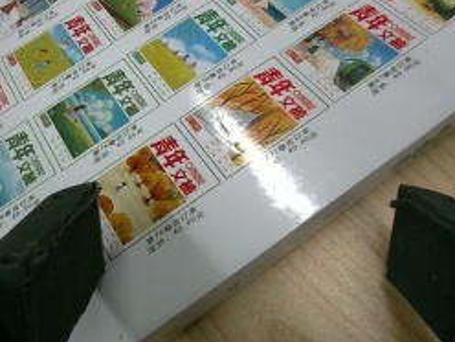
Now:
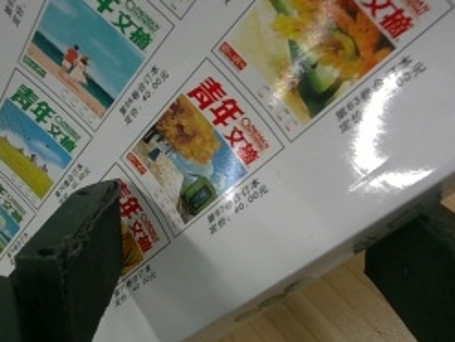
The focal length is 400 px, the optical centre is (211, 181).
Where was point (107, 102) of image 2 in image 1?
moved
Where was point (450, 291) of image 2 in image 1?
on the gripper
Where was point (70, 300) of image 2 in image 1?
on the gripper
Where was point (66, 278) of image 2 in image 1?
on the gripper
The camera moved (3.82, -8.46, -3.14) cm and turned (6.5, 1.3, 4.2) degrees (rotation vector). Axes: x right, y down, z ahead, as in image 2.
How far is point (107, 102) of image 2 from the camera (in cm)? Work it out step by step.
In image 1: it moved, so can't triangulate
Estimated depth ≈ 9.6 cm
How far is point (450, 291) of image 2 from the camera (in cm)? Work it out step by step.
In image 1: it moves with the camera, so can't triangulate
Estimated depth ≈ 6.7 cm
